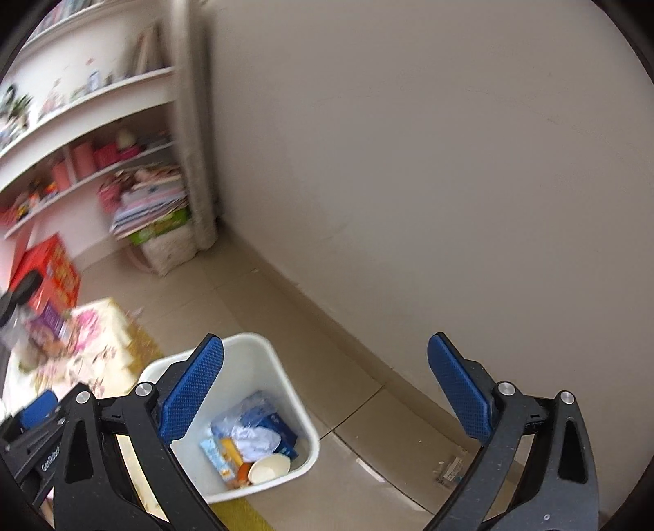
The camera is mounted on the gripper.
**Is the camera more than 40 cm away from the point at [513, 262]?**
no

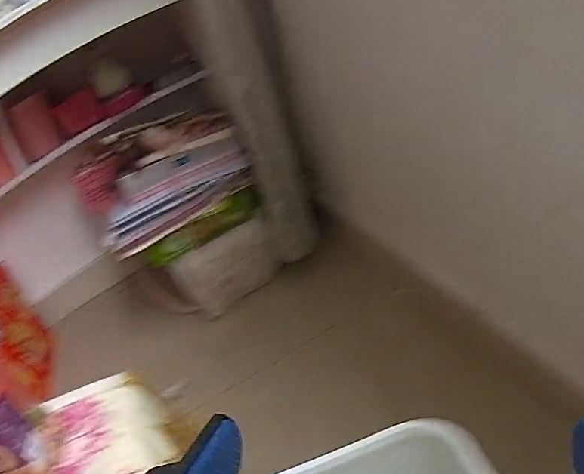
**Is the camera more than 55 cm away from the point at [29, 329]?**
yes

